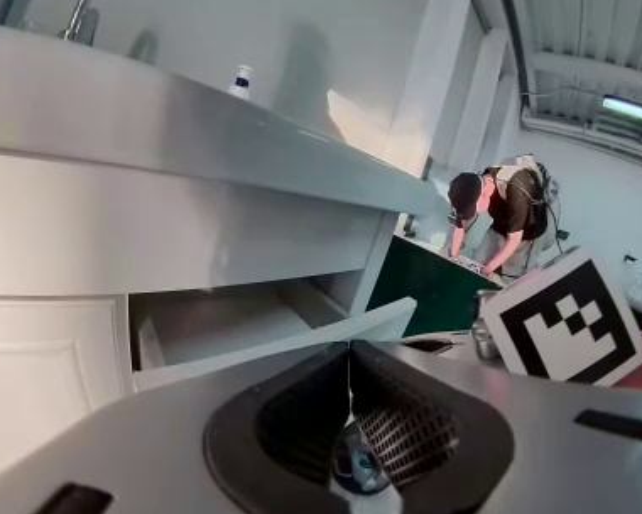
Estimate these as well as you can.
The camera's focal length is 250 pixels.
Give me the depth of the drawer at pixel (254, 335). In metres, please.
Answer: Approx. 0.344 meters.
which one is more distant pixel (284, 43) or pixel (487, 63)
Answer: Pixel (487, 63).
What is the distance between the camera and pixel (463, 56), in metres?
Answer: Approx. 1.417 meters.
